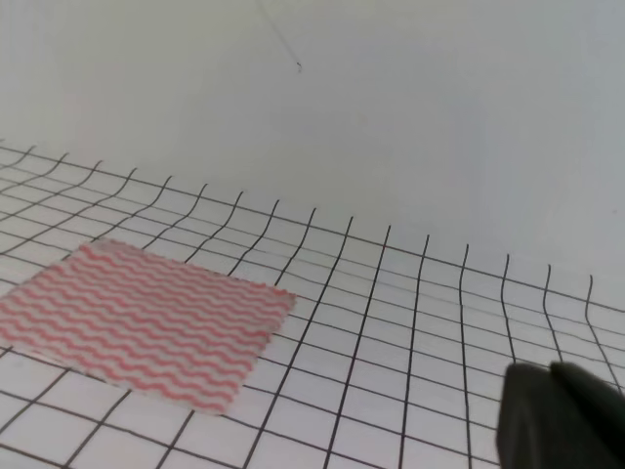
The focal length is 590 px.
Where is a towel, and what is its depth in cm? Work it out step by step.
Location: (138, 323)
Edges: (24, 282), (259, 355)
Size in the image = sqrt((259 - 24)**2 + (355 - 282)**2) = 246 px
Real size ~ 21.8 cm
Depth = focal length * real size / size in the image = 590 * 21.8 / 246 = 52.3 cm
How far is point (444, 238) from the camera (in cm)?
75.3
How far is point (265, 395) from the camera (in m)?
0.461
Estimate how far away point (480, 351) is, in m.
0.574
